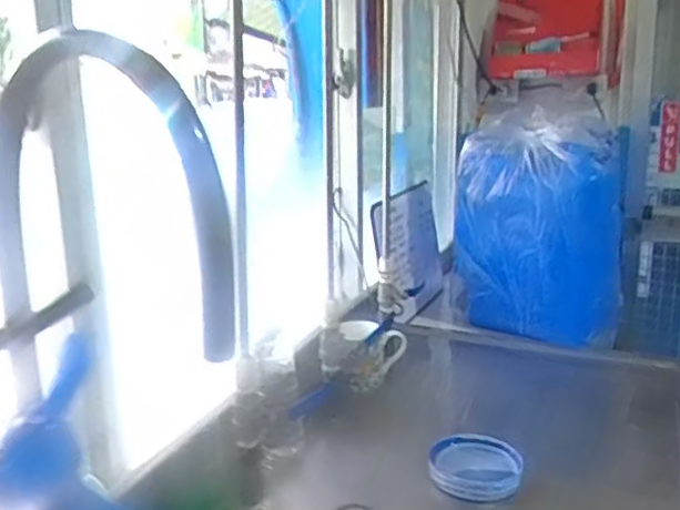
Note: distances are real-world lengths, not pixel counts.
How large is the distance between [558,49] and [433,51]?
375 mm

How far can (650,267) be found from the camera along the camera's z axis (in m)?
2.680

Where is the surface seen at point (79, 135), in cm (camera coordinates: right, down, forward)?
(-27.5, -12.6, 73.4)

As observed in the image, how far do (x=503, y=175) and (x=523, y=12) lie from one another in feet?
2.460

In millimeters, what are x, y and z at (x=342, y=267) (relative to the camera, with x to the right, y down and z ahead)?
(4, 25, 1348)

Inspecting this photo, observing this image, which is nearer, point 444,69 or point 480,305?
point 480,305

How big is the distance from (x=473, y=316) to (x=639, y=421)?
55.6 cm

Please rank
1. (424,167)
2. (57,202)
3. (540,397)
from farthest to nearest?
1. (424,167)
2. (540,397)
3. (57,202)

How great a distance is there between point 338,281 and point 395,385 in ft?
0.780

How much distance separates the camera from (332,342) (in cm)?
103.8

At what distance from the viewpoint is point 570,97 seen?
6.408ft

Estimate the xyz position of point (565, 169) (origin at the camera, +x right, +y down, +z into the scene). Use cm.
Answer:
(43.7, -16.7, 134.7)

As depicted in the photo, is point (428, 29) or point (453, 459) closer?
point (453, 459)

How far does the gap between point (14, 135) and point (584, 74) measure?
5.476 ft

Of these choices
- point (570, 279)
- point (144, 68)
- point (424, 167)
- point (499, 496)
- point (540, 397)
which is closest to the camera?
point (144, 68)

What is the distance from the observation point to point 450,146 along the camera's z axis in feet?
6.236

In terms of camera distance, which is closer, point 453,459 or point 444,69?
point 453,459

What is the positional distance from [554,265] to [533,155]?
22.6 centimetres

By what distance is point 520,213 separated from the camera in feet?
4.636

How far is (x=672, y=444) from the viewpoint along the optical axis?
977 mm

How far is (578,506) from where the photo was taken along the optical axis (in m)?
0.868

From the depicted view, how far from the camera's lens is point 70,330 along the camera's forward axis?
781mm

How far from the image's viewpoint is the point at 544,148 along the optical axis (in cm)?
138.3
